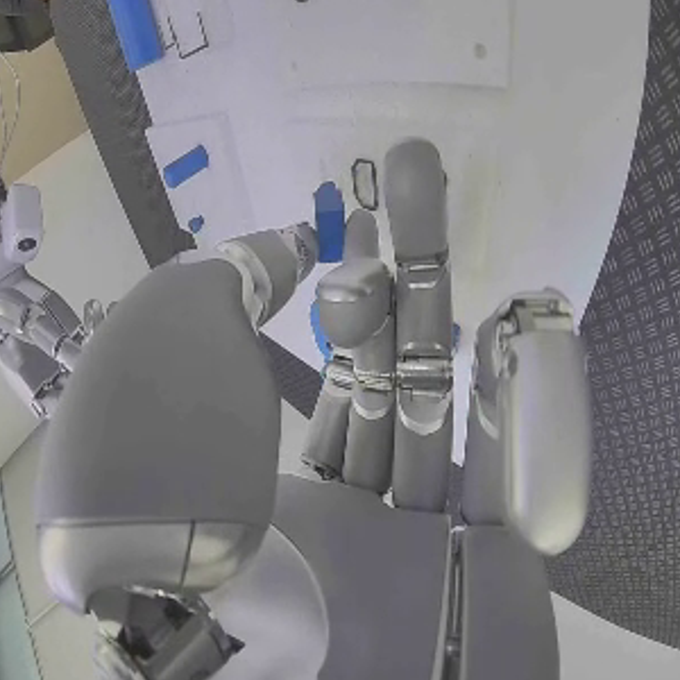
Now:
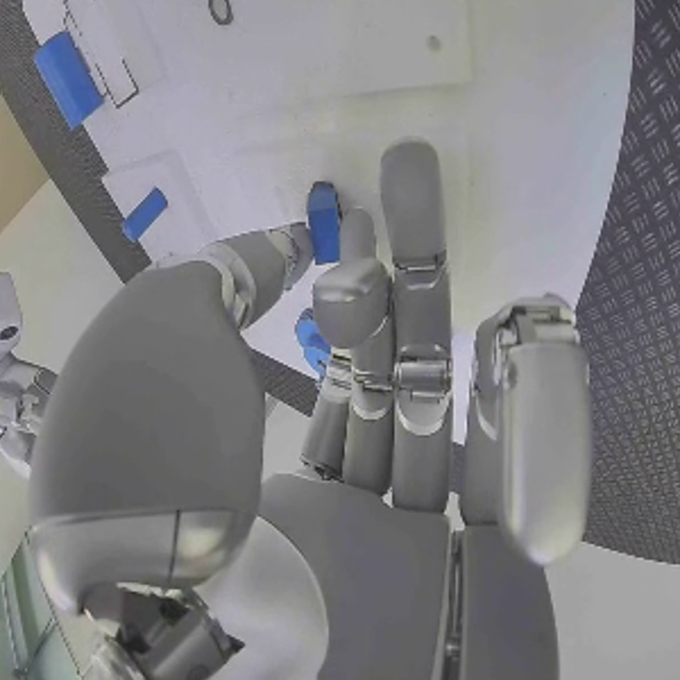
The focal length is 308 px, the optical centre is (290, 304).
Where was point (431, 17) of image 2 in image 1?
[479, 28]
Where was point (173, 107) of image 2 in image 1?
[234, 70]
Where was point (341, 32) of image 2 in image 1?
[402, 28]
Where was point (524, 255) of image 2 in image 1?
[537, 260]
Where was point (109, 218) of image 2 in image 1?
[140, 172]
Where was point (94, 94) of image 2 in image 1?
[157, 44]
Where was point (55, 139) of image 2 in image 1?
[104, 86]
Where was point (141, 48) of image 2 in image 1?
[216, 8]
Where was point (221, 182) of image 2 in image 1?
[265, 150]
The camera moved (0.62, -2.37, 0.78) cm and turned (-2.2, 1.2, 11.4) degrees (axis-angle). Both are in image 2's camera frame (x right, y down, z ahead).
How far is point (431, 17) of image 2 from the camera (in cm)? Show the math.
In image 1: (479, 28)
Lens distortion: too large to triangulate
Depth: about 6.7 cm
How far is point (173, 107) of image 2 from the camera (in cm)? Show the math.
In image 1: (234, 70)
Lens distortion: too large to triangulate
Depth: about 16.3 cm
